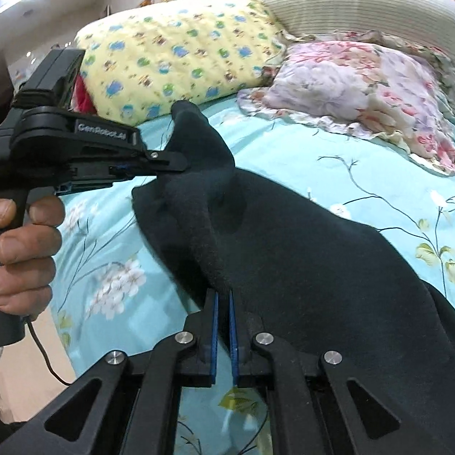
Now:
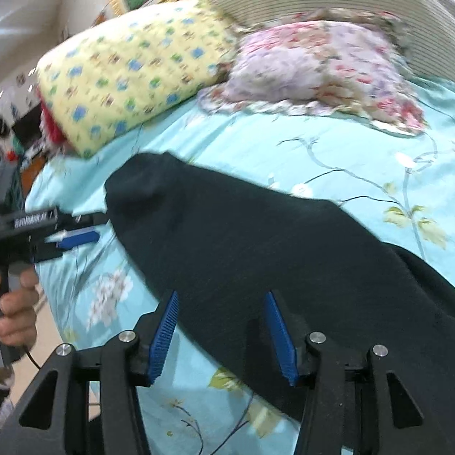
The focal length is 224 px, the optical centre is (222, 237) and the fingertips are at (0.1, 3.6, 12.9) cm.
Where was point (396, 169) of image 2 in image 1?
[430, 207]
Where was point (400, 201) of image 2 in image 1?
[431, 239]
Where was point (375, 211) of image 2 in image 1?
[408, 245]
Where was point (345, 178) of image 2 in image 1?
[382, 207]
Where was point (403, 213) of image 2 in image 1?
[433, 251]
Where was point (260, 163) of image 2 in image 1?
[299, 175]
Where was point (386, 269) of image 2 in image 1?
[415, 304]
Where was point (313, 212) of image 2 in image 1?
[354, 235]
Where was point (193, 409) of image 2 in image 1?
[196, 427]
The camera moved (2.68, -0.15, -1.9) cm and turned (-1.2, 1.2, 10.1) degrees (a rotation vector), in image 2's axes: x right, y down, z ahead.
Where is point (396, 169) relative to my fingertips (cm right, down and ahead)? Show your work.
Match in image 1: (430, 207)
Lens distortion: too large to triangulate
Estimated depth ≈ 21.2 cm
Right of the camera ≈ 22.6 cm
Down from the camera ≈ -8.7 cm
From the fingertips = (right, down, depth) − fingertips = (22.6, -8.7, 21.2) − (0.1, 3.6, 12.9) = (22.5, -12.3, 8.3) cm
Between the fingers? no
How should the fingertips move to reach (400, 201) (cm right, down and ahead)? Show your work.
Match in image 1: (431, 239)
Lens distortion: too large to triangulate
Estimated depth ≈ 18.9 cm
Right of the camera ≈ 20.0 cm
Down from the camera ≈ -4.0 cm
From the fingertips = (right, down, depth) − fingertips = (20.0, -4.0, 18.9) − (0.1, 3.6, 12.9) = (19.9, -7.6, 6.0) cm
Between the fingers? no
